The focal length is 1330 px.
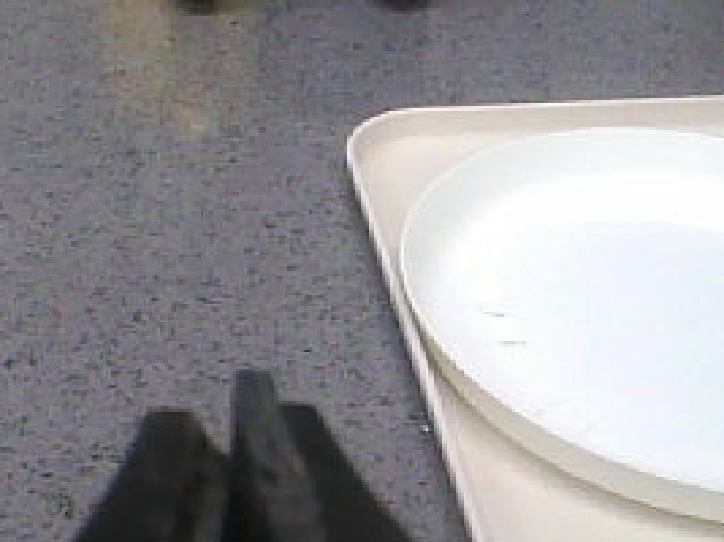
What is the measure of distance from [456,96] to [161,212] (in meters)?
0.150

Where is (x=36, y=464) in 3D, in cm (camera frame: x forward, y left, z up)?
(36.4, 9.0, -5.4)

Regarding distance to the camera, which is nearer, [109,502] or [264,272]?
[109,502]

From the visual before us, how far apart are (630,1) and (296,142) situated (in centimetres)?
21.1

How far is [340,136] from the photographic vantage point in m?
0.521

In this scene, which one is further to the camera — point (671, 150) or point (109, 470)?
point (671, 150)

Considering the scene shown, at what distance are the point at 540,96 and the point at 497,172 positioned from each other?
90 mm

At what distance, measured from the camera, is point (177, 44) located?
1.889 feet

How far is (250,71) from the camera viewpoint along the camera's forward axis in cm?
56.2

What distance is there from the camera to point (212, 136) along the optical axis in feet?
1.685

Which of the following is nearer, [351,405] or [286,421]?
[286,421]

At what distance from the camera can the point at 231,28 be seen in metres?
0.594

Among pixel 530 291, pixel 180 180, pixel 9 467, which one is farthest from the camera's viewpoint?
pixel 180 180

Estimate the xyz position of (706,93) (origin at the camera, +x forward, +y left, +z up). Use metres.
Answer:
(0.569, -0.142, 0.074)

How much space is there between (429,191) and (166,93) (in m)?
0.141

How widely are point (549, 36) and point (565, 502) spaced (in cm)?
29.2

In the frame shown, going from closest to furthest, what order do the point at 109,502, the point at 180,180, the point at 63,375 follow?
the point at 109,502 → the point at 63,375 → the point at 180,180

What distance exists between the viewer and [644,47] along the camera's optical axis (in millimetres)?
602

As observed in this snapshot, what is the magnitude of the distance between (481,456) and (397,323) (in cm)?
6.4

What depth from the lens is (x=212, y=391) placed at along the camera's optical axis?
39.4 centimetres

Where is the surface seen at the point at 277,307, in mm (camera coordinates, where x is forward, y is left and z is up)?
(430, 27, -12)

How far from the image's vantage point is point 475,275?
0.446 meters

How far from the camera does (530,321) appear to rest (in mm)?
429
